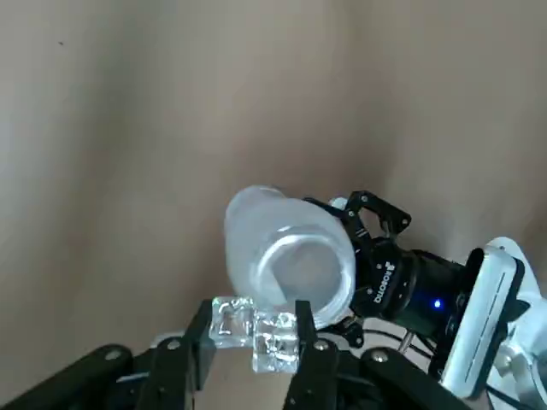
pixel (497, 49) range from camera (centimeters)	45
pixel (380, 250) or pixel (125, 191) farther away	pixel (125, 191)
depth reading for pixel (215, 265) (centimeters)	42
